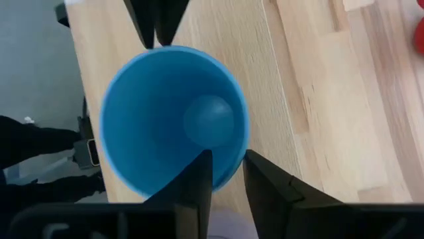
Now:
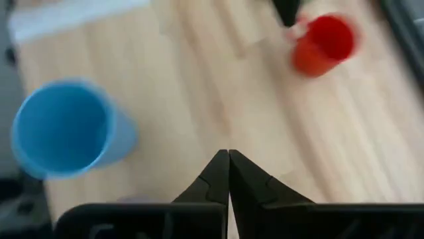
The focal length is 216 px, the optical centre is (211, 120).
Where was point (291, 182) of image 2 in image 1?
[380, 198]
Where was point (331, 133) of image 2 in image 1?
out of view
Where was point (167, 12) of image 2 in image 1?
out of view
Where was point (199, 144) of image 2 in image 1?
[294, 159]
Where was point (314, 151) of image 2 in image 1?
[422, 164]
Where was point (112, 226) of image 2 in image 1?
on the gripper
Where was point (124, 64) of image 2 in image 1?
[199, 37]
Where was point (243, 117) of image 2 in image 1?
[329, 109]
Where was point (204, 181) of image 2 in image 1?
on the gripper
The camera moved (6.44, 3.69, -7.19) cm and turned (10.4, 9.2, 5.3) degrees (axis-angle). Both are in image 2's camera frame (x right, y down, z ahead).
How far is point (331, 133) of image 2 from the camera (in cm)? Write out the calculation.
Same point in image 1: out of view, so can't triangulate
Depth by eye ≈ 42.3 cm
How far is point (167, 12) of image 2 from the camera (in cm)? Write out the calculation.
Same point in image 1: out of view, so can't triangulate
Depth by eye ≈ 46.4 cm
